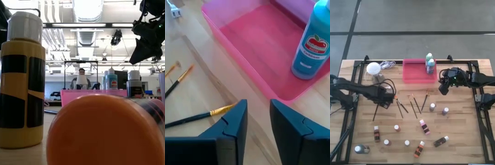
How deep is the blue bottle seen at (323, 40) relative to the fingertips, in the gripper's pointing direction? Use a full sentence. Depth-wise, along the approach, the blue bottle seen at (323, 40) lies in front of the fingers by 10.0 centimetres.
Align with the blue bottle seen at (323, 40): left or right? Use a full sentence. Aligning the TCP with the blue bottle seen at (323, 40) requires a shift to the right.
